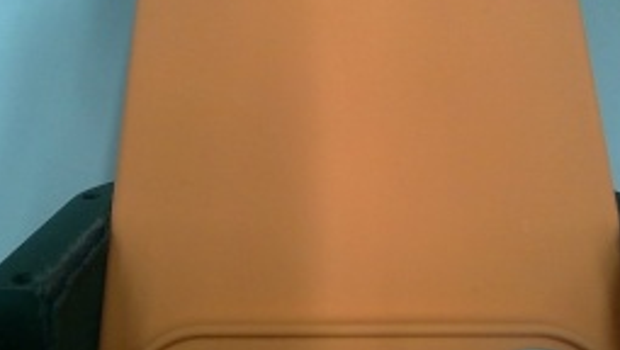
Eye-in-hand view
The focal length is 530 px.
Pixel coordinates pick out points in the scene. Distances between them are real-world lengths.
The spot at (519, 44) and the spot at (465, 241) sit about 3 cm from each other.
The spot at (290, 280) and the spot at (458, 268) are 2 cm apart.
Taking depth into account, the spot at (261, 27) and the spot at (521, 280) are 5 cm apart.
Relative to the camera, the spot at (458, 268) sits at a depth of 7 cm.
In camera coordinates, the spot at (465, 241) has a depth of 7 cm.
